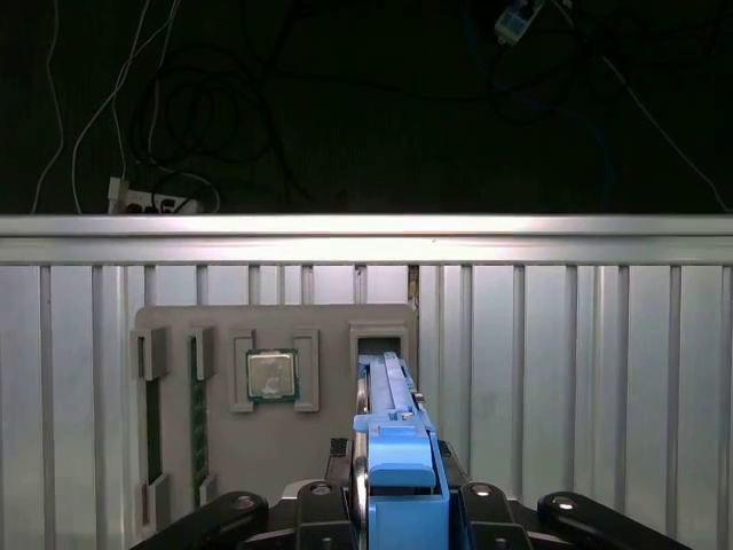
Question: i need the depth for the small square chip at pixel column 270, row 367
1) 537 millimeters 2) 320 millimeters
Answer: 2)

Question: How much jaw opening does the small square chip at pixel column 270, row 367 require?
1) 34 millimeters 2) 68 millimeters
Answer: 1)

